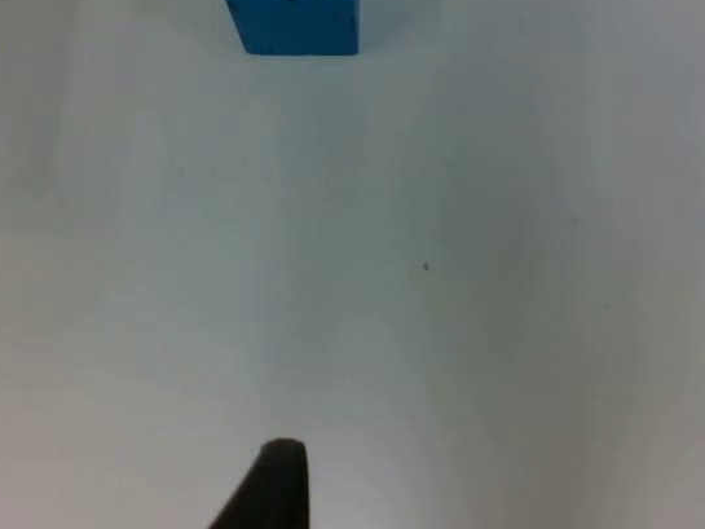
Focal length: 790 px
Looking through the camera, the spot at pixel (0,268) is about 339 millimetres away.
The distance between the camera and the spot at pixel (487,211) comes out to 334 millimetres.
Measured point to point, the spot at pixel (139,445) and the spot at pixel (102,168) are 120 millimetres apart.
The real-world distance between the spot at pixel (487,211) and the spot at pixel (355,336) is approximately 77 millimetres.
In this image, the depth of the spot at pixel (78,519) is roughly 318 millimetres.
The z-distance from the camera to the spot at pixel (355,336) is 327 millimetres.
